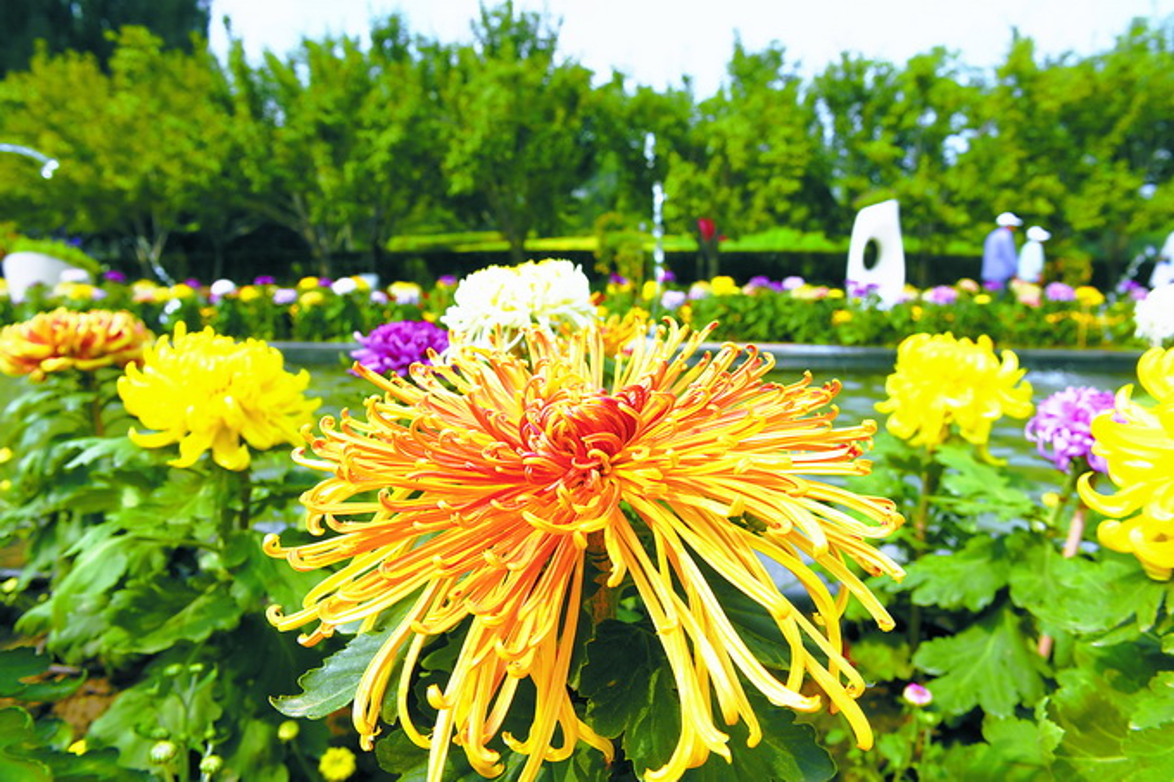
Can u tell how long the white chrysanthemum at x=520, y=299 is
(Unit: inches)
4.8 inches
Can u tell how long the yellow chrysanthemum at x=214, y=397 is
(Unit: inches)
5.6 inches
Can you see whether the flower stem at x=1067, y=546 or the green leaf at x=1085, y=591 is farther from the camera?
The flower stem
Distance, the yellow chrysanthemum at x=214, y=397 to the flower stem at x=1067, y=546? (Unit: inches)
26.1 inches
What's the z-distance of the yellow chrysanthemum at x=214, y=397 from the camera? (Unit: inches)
22.9 inches
